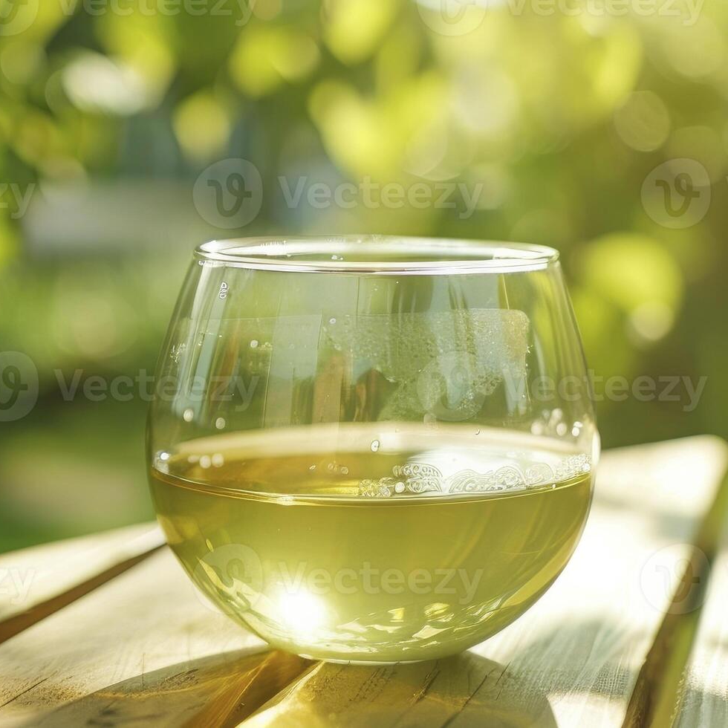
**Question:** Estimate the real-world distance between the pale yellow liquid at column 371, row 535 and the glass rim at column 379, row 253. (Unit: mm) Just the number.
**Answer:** 86

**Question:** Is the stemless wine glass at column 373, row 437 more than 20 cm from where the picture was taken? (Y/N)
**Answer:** Y

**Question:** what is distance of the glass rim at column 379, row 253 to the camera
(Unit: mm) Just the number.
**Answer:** 397

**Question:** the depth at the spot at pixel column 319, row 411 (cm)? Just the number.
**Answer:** 34.6

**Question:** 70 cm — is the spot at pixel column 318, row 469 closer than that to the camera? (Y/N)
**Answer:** Y

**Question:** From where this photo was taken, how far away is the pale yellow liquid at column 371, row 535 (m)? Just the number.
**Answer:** 0.337

